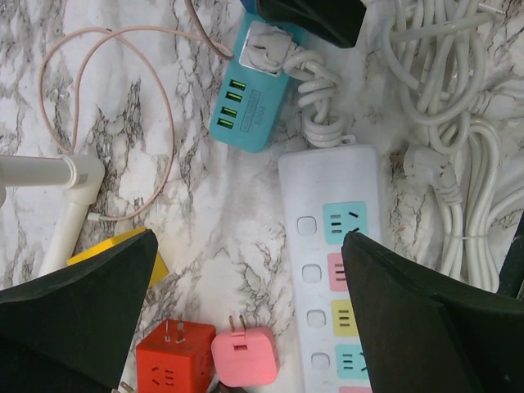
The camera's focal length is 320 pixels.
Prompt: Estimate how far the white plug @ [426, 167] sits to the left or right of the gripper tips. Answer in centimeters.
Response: right by 13.4 centimetres

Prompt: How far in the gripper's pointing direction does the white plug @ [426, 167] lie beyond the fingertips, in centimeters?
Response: approximately 9.8 centimetres

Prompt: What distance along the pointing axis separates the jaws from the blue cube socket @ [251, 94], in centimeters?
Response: approximately 14.5 centimetres

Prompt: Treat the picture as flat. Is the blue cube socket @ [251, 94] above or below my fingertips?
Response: above

